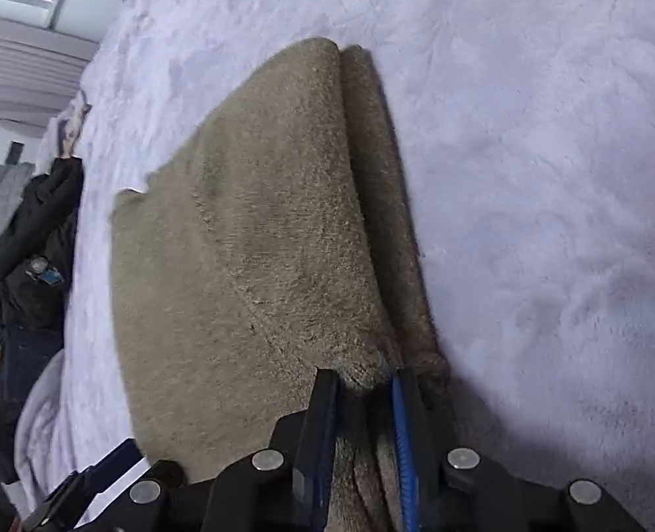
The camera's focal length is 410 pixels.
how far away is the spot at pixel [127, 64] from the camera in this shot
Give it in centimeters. Roughly 62 cm.
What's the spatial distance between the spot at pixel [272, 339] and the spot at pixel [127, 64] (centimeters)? Roughly 72 cm.
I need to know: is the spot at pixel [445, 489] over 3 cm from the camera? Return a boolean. True
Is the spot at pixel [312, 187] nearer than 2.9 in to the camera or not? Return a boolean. False
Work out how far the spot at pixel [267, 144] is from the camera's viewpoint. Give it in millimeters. Roughly 166 mm.
